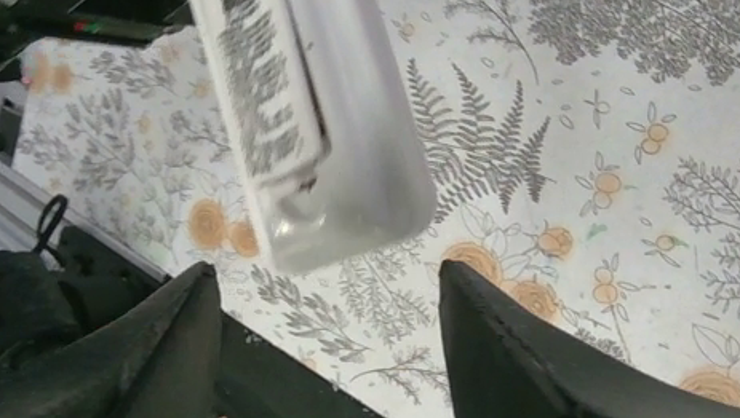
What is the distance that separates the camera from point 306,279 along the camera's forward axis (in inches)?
19.22

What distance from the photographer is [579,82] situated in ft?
1.28

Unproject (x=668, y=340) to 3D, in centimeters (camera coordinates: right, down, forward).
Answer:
(15.7, 6.9, 37.4)

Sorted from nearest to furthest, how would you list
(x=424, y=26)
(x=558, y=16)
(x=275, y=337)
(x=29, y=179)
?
(x=558, y=16) → (x=424, y=26) → (x=275, y=337) → (x=29, y=179)

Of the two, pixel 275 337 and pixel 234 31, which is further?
pixel 275 337

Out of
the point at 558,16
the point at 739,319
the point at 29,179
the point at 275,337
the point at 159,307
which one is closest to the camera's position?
the point at 159,307

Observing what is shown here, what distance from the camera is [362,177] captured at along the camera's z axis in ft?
0.49

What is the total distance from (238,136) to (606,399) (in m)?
0.11

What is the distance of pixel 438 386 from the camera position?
1.447ft

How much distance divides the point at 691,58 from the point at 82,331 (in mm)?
446

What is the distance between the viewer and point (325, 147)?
0.498ft

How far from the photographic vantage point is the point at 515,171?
0.41m

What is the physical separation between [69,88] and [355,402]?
38.2 cm

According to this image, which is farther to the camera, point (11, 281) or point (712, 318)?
point (11, 281)

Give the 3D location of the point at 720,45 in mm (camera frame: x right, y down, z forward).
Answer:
(177, -83, 356)

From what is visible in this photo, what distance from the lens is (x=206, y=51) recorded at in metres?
0.17

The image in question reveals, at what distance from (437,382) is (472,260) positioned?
82 millimetres

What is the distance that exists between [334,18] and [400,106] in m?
0.02

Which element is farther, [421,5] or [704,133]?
[421,5]

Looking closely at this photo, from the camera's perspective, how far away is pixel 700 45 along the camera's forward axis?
36.1cm

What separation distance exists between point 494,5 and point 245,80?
28.7 cm

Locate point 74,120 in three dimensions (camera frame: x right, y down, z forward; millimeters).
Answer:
(-268, -80, 607)

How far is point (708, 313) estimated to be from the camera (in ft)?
1.20
